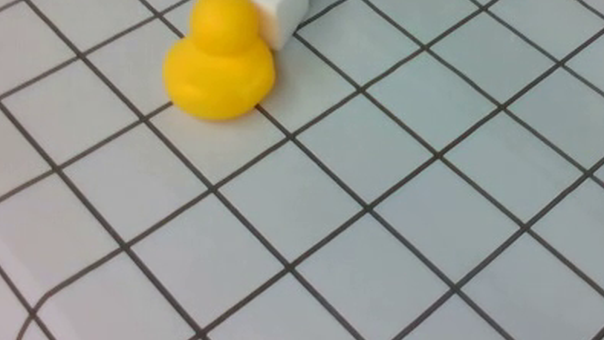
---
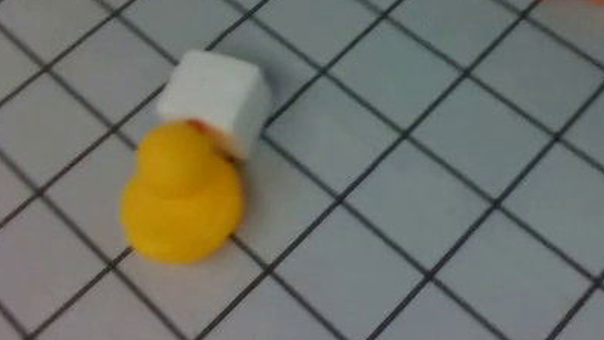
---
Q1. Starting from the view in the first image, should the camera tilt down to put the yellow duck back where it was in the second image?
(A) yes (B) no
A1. B

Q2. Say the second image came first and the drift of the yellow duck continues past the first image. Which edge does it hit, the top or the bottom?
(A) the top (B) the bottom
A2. A

